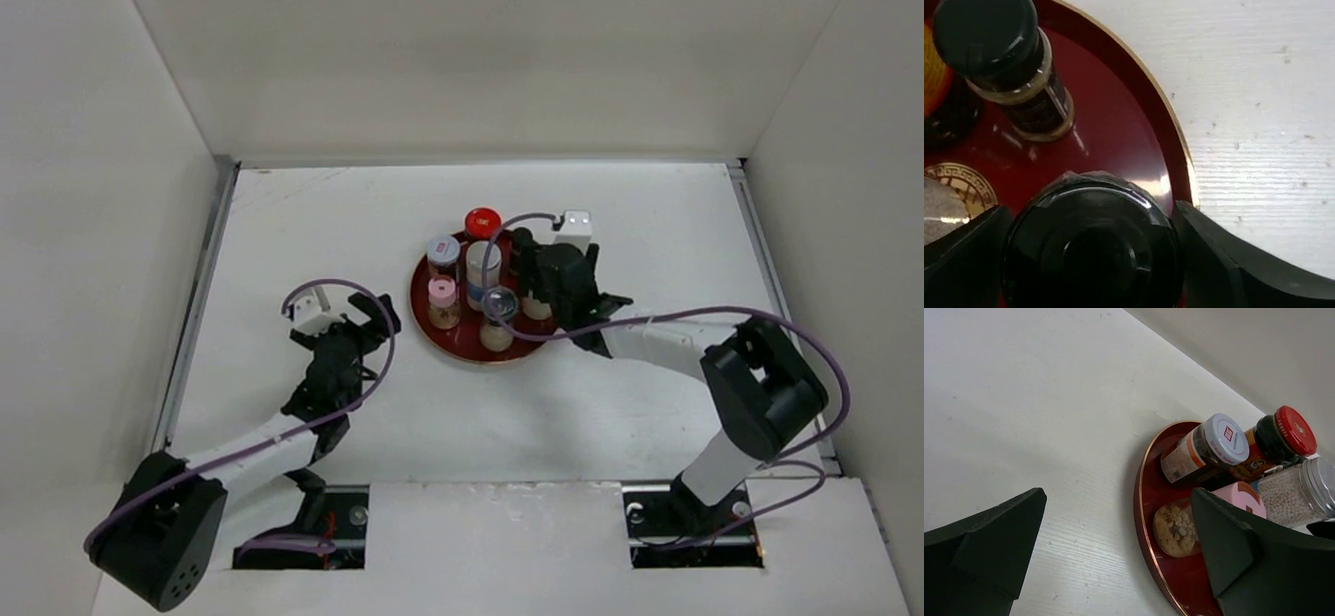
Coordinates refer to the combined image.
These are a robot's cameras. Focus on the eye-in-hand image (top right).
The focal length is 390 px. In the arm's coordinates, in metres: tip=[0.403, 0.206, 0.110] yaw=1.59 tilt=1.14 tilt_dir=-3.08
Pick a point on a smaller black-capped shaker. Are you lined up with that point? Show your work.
Smaller black-capped shaker: at (998, 45)
Going straight down, the gripper lands at: (1091, 212)
Error right in the picture ~ -0.031 m
Error up in the picture ~ 0.059 m
Picture right, in the arm's axes = (cos(yaw), sin(yaw)) = (cos(1.59), sin(1.59)) = (-0.019, 1.000)
Picture up, in the arm's axes = (-sin(yaw), cos(yaw)) = (-1.000, -0.019)
Move = error right * picture right + error up * picture up = -0.031 * (-0.019, 1.000) + 0.059 * (-1.000, -0.019) = (-0.058, -0.032) m
Goal = tip + move = (0.403, 0.206) + (-0.058, -0.032) = (0.345, 0.174) m
Length of the move = sqrt((-0.058)**2 + (-0.032)**2) = 0.066 m
Lined up (within 0.02 m)? 0.066 >= 0.02, so no
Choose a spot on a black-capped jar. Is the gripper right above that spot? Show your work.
Black-capped jar: at (1092, 262)
Going straight down, the gripper lands at: (1091, 212)
Error right in the picture ~ 0.006 m
Error up in the picture ~ -0.019 m
Picture right, in the arm's axes = (cos(yaw), sin(yaw)) = (cos(1.59), sin(1.59)) = (-0.019, 1.000)
Picture up, in the arm's axes = (-sin(yaw), cos(yaw)) = (-1.000, -0.019)
Move = error right * picture right + error up * picture up = 0.006 * (-0.019, 1.000) + (-0.019) * (-1.000, -0.019) = (0.019, 0.006) m
Goal = tip + move = (0.403, 0.206) + (0.019, 0.006) = (0.422, 0.212) m
Length of the move = sqrt(0.019**2 + 0.006**2) = 0.01992 m
Lined up (within 0.02 m)? 0.01992 < 0.02, so yes
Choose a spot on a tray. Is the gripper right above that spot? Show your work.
Tray: at (1172, 129)
Going straight down, the gripper lands at: (1091, 212)
Error right in the picture ~ 0.038 m
Error up in the picture ~ 0.053 m
Picture right, in the arm's axes = (cos(yaw), sin(yaw)) = (cos(1.59), sin(1.59)) = (-0.019, 1.000)
Picture up, in the arm's axes = (-sin(yaw), cos(yaw)) = (-1.000, -0.019)
Move = error right * picture right + error up * picture up = 0.038 * (-0.019, 1.000) + 0.053 * (-1.000, -0.019) = (-0.054, 0.037) m
Goal = tip + move = (0.403, 0.206) + (-0.054, 0.037) = (0.349, 0.243) m
Length of the move = sqrt((-0.054)**2 + 0.037**2) = 0.065 m
Lined up (within 0.02 m)? 0.065 >= 0.02, so no
